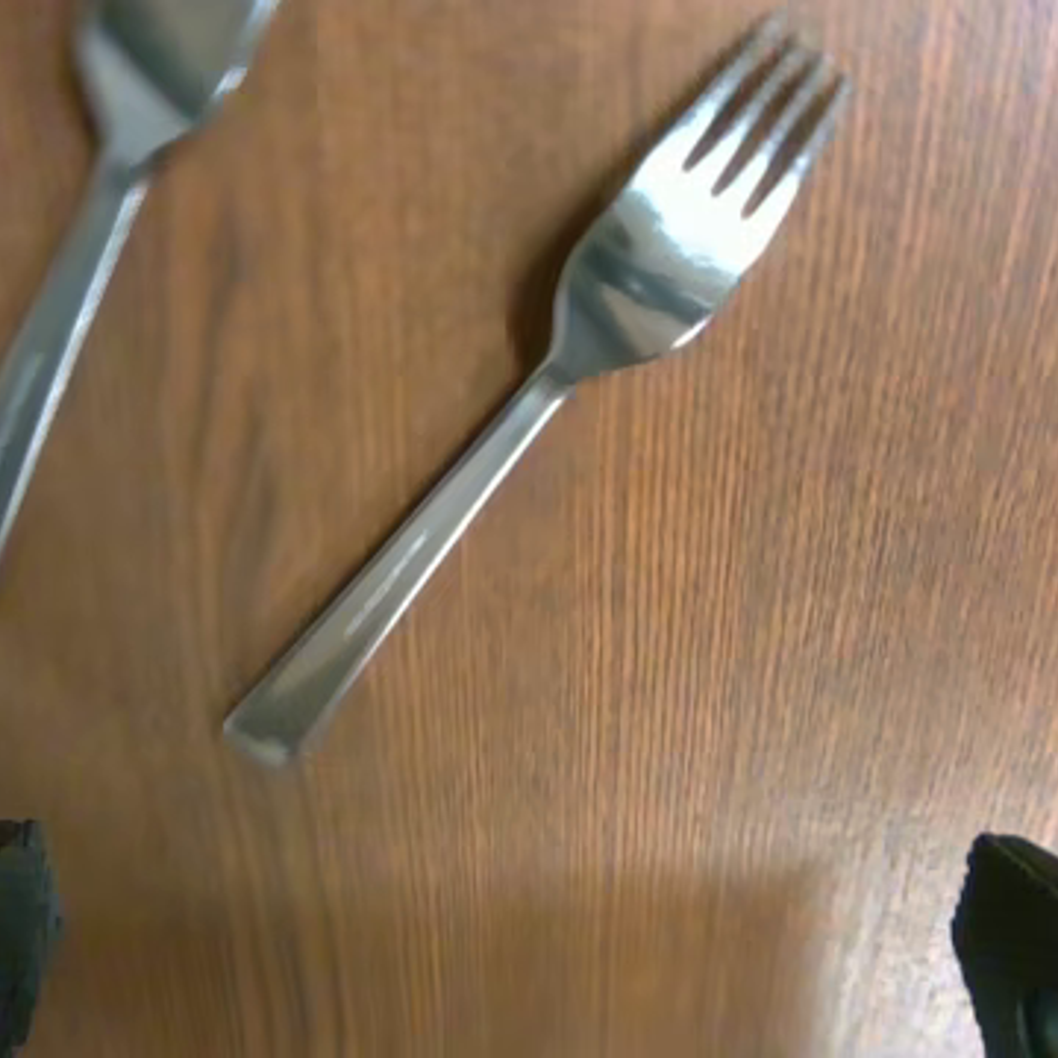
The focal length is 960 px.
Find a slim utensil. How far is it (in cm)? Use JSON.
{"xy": [686, 230], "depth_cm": 16.7}
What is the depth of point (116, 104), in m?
0.168
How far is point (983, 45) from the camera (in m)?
0.164
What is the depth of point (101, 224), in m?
0.179
